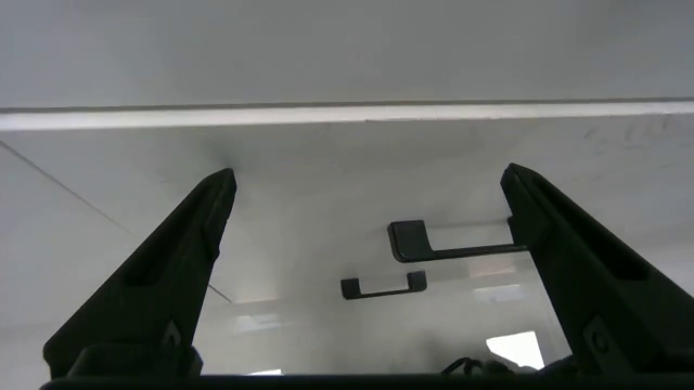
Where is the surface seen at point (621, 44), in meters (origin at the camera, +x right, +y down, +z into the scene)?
(0.080, -0.045, 0.101)

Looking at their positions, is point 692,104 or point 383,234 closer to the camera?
point 692,104

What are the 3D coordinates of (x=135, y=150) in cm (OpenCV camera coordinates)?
(-6.6, -1.6, 11.1)

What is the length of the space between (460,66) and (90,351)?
11.0cm

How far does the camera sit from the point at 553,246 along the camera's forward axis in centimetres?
9.6

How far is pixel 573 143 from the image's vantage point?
0.458 ft

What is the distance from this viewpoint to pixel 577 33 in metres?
0.096

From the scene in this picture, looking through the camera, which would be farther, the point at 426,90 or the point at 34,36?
the point at 426,90

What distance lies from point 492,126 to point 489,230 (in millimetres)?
118

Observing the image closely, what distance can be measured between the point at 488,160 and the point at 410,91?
5.4cm

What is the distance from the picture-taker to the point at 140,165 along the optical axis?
0.387 ft

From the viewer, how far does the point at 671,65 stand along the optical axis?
11.2cm

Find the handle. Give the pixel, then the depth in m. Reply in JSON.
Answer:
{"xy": [410, 242], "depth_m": 0.193}

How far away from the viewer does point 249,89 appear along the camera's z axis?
0.330ft

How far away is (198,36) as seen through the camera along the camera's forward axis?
84mm

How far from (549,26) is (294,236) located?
0.144 meters

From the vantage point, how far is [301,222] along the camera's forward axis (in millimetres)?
176

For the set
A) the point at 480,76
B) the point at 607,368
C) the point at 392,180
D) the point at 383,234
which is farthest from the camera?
the point at 383,234
